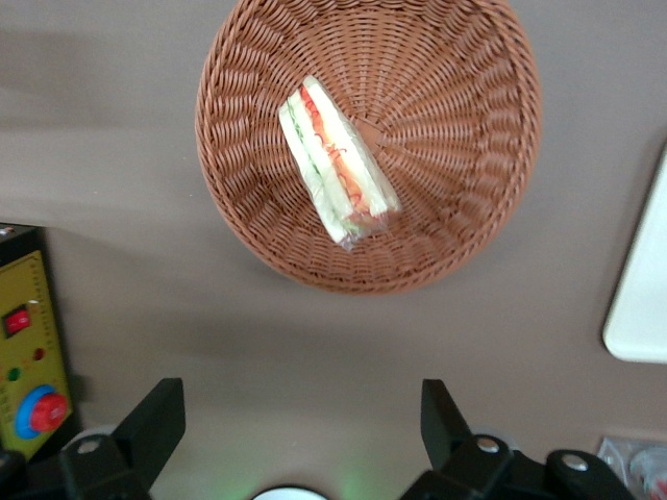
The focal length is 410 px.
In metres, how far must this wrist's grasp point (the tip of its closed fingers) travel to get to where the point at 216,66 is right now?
0.280

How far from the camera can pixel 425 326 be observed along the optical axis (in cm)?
47.3

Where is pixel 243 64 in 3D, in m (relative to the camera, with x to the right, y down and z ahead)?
(-0.080, -0.165, 0.347)

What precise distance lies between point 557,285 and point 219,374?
0.416m

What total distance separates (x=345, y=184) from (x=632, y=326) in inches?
15.17

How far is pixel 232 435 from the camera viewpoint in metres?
0.551

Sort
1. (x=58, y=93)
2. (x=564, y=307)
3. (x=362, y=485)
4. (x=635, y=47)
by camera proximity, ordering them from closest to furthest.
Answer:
1. (x=635, y=47)
2. (x=58, y=93)
3. (x=564, y=307)
4. (x=362, y=485)

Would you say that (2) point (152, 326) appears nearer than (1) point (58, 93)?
No

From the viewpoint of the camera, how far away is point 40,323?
1.484 feet

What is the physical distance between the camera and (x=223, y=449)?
22.08 inches

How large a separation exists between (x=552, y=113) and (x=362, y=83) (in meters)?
0.183

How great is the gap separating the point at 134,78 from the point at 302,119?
0.593 ft

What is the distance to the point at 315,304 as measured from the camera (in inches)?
18.48

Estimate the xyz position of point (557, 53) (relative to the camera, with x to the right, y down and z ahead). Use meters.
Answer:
(0.198, -0.181, 0.360)

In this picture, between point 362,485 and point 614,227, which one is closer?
point 614,227

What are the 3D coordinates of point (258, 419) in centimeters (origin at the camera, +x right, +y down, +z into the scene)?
(-10.3, 21.9, 53.8)

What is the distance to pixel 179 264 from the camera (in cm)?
46.0

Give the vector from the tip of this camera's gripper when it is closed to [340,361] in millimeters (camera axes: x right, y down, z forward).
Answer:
(17, 79, 334)

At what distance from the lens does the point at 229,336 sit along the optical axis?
0.492 meters

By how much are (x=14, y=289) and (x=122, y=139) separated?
0.191 m

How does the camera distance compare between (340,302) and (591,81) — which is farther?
(340,302)

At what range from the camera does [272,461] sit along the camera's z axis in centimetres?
56.5

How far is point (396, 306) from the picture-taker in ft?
1.525

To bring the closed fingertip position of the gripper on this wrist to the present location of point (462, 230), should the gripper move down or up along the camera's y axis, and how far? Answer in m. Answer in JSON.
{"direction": "up", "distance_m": 0.076}

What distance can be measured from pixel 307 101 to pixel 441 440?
29.7 cm

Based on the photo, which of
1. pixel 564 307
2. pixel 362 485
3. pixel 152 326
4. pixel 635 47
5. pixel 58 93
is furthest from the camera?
pixel 362 485

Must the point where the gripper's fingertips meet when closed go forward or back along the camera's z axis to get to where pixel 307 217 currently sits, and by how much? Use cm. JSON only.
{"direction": "forward", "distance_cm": 25.6}
